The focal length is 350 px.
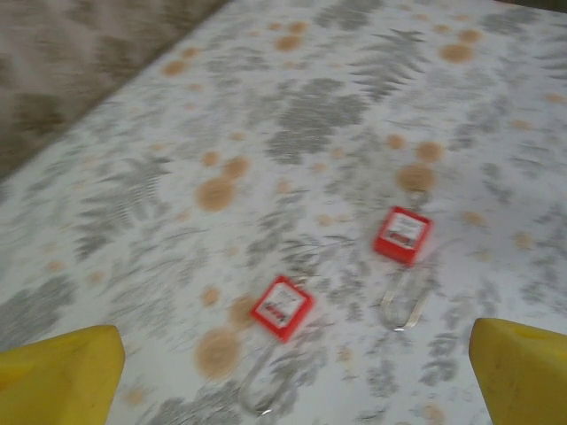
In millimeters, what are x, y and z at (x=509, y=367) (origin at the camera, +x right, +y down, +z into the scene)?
(51, 35, 78)

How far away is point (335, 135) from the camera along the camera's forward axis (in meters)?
0.41

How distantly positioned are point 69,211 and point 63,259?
6.7 cm

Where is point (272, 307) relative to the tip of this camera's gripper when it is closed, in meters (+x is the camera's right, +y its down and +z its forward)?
(-0.014, 0.047, 0.202)

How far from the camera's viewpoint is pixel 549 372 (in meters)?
0.07

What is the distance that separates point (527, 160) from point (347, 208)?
0.634ft

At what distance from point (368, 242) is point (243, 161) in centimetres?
17.8

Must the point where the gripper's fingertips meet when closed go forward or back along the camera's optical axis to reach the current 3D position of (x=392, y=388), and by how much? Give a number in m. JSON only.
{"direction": "forward", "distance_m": 0.175}

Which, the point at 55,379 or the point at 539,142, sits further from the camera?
the point at 539,142

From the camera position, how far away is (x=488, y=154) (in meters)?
0.37

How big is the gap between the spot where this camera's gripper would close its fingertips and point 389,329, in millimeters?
225

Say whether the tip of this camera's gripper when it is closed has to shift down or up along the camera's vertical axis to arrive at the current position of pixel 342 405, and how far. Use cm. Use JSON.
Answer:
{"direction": "down", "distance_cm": 11.6}

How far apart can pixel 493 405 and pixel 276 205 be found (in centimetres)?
30.1

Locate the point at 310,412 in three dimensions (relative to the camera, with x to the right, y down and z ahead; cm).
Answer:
(1.9, 15.6, 26.9)

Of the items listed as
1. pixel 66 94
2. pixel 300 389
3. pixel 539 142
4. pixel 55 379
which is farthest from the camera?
pixel 66 94

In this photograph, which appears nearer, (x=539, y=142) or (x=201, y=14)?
(x=539, y=142)

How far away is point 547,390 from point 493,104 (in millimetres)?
418

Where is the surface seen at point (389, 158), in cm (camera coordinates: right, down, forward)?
(11.5, -6.1, 38.4)

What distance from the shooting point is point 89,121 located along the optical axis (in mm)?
503

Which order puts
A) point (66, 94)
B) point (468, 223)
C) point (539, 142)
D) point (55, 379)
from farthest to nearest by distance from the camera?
point (66, 94), point (539, 142), point (468, 223), point (55, 379)

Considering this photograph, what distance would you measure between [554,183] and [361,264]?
20.9 cm

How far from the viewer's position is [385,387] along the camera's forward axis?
0.27m

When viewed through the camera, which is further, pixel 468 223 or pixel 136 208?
pixel 136 208

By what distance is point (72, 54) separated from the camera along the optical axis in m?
0.49

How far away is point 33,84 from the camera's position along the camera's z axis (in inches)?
18.63

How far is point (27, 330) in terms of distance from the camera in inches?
13.51

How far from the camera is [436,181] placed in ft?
1.18
